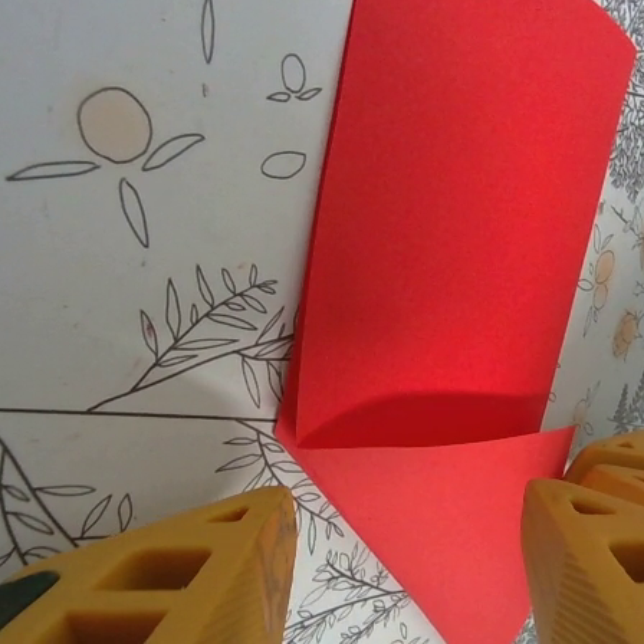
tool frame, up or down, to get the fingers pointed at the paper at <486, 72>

up

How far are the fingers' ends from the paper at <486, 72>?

8.7 cm

